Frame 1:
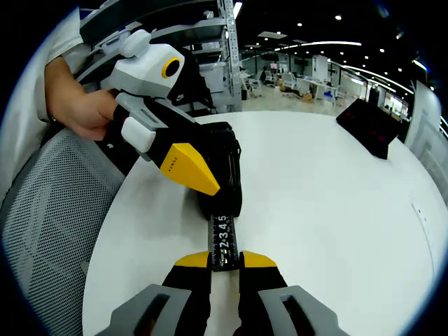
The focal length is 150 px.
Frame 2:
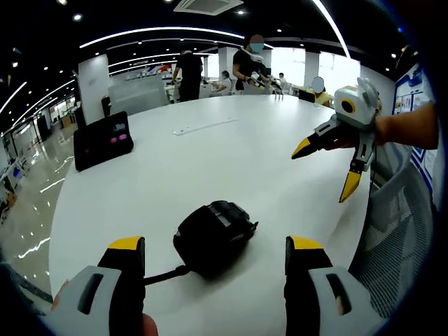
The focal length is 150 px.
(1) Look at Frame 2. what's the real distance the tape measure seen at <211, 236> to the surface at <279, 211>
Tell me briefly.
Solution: 16.9 centimetres
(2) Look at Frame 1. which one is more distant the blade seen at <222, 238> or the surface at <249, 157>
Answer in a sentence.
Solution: The surface at <249, 157> is farther.
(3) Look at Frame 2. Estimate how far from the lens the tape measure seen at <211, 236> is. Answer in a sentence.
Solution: It's about 12.2 centimetres away.
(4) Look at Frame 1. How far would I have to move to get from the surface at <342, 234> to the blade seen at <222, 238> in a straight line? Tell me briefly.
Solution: Roughly 14.1 centimetres.
